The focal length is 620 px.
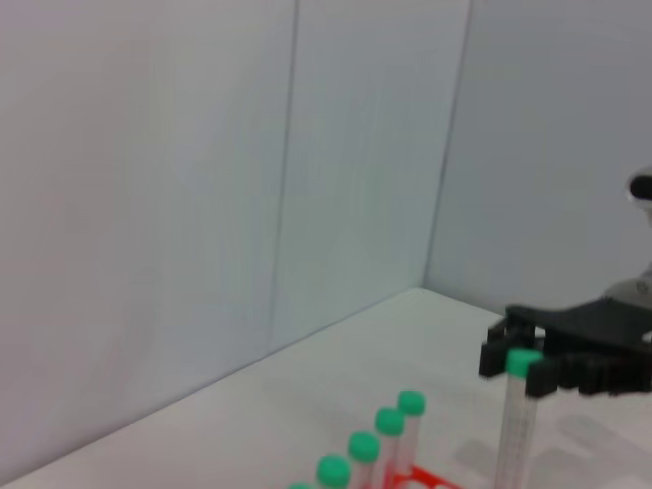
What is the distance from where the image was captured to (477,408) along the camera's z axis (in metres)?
0.685

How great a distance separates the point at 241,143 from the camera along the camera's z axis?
0.597m

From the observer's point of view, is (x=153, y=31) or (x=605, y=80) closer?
(x=153, y=31)

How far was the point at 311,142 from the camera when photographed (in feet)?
2.218

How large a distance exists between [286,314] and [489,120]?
1.333 ft

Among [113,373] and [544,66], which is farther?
[544,66]

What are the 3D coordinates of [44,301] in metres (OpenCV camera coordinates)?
(-0.215, 0.042, 0.489)

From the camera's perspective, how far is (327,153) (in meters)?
0.704

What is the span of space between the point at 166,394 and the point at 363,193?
13.43 inches

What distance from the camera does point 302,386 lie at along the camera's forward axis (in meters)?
0.682

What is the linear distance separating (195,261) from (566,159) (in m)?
0.520

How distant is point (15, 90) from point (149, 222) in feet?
0.513

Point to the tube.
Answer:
(518, 429)

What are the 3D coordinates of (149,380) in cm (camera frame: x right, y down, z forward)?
(-16.4, 12.9, 60.1)

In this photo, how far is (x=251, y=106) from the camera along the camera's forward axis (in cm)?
59.2

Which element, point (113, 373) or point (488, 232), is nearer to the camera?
point (113, 373)

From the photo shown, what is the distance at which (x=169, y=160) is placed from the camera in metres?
0.537

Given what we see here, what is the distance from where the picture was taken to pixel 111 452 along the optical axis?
1.811 feet
